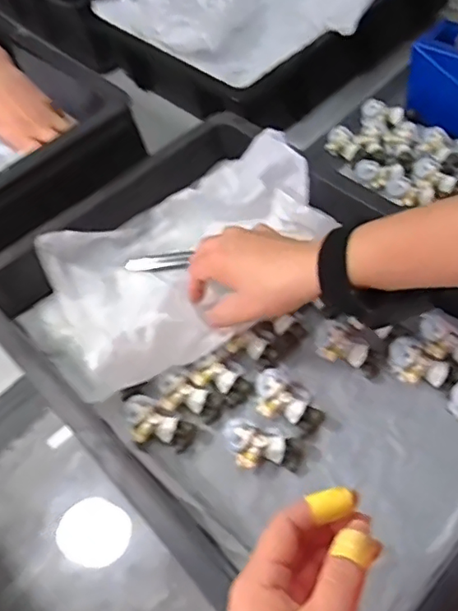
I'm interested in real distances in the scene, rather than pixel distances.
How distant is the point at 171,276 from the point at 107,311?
0.067m

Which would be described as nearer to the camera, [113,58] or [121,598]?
[121,598]

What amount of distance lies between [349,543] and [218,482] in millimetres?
190

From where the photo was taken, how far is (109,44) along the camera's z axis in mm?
748

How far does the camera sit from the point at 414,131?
59.4 centimetres

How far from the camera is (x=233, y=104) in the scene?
24.19 inches

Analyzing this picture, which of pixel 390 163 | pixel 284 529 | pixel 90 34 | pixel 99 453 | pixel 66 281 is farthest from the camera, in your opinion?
pixel 90 34

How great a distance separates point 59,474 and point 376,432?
27.0 cm

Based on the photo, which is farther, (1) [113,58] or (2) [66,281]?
(1) [113,58]

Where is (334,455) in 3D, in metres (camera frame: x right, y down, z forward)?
(0.086, 0.121, 0.431)

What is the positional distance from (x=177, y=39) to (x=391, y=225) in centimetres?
48.6

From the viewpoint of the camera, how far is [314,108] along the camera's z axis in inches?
26.71

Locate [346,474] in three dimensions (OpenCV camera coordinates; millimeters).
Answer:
(94, 134, 421)

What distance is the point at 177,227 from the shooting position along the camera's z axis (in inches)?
22.49

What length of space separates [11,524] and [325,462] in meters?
0.256

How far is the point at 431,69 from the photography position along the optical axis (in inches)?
22.44

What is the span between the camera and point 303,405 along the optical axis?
0.442 meters

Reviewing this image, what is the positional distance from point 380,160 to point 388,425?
12.44 inches

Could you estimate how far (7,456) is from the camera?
1.663ft

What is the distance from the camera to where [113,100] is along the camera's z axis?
57.1 centimetres

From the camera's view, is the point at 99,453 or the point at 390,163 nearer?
the point at 99,453

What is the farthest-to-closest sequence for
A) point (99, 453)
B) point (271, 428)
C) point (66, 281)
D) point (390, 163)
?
point (390, 163)
point (66, 281)
point (271, 428)
point (99, 453)

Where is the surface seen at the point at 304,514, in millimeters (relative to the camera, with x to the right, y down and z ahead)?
(41, 109, 281)
